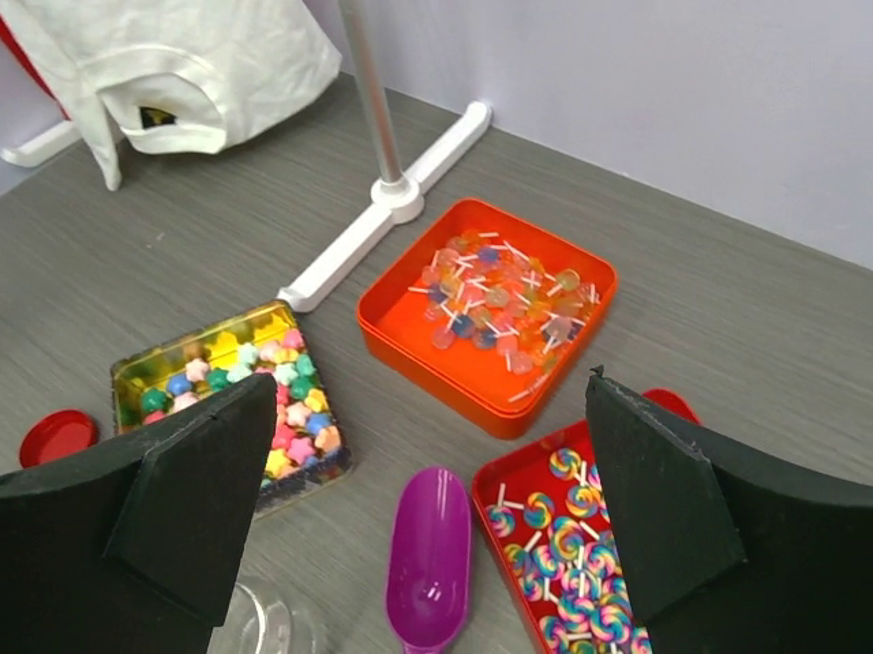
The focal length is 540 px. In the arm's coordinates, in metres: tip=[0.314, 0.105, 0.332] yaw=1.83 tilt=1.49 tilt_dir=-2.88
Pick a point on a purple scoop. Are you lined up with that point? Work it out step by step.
Purple scoop: pixel (428, 564)
Where the gripper would land, going straight down: (452, 581)
Offset right in the image ~ -0.018 m
Offset up in the image ~ 0.013 m
Image right, in the arm's axes = (cos(yaw), sin(yaw)) = (cos(1.83), sin(1.83)) = (-0.256, 0.967)
Image up, in the arm's axes = (-sin(yaw), cos(yaw)) = (-0.967, -0.256)
Move = offset right * image right + offset up * image up = -0.018 * (-0.256, 0.967) + 0.013 * (-0.967, -0.256) = (-0.008, -0.021) m
Goal = tip + move = (0.314, 0.105) + (-0.008, -0.021) = (0.306, 0.084) m
Distance to move = sqrt((-0.008)**2 + (-0.021)**2) = 0.022 m
Lined up (within 0.02 m)? 0.022 >= 0.02, so no
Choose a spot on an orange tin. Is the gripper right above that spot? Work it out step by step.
Orange tin: pixel (474, 395)
Where the gripper would land, going straight down: (452, 581)
Offset right in the image ~ 0.019 m
Offset up in the image ~ 0.134 m
Image right, in the arm's axes = (cos(yaw), sin(yaw)) = (cos(1.83), sin(1.83)) = (-0.256, 0.967)
Image up, in the arm's axes = (-sin(yaw), cos(yaw)) = (-0.967, -0.256)
Move = offset right * image right + offset up * image up = 0.019 * (-0.256, 0.967) + 0.134 * (-0.967, -0.256) = (-0.134, -0.016) m
Goal = tip + move = (0.314, 0.105) + (-0.134, -0.016) = (0.180, 0.089) m
Distance to move = sqrt((-0.134)**2 + (-0.016)**2) = 0.135 m
Lined up (within 0.02 m)? 0.135 >= 0.02, so no
